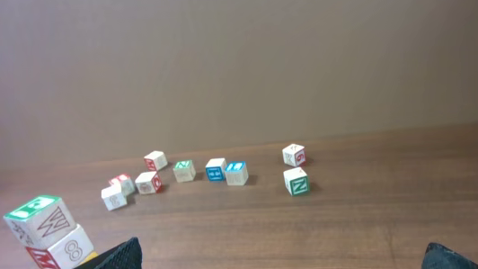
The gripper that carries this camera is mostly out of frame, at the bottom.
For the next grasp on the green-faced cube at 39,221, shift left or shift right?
left
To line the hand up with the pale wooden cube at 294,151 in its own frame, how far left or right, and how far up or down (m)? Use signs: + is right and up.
[0.019, -0.150]
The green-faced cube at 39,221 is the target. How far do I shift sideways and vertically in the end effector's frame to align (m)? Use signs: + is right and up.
[-0.189, -0.073]
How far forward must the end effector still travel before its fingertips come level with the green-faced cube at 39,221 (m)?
0.107
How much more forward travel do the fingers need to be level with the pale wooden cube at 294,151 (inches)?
16.0
